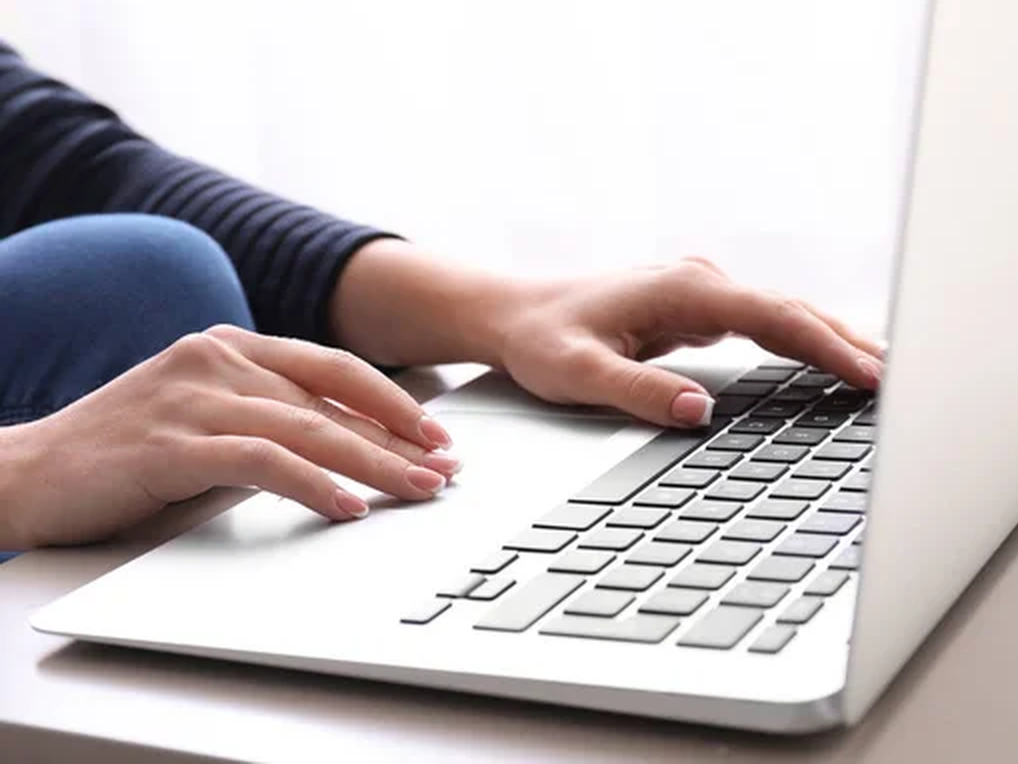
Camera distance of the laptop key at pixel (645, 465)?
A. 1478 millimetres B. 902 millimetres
B. 902 millimetres
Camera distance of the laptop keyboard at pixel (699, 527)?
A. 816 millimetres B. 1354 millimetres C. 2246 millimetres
A. 816 millimetres
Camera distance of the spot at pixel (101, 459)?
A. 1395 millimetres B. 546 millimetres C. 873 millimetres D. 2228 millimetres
C. 873 millimetres
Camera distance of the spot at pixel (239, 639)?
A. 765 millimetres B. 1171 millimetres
A. 765 millimetres
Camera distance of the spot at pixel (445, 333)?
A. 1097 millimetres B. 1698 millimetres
A. 1097 millimetres
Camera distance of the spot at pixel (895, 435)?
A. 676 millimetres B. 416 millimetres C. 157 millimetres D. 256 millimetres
A. 676 millimetres
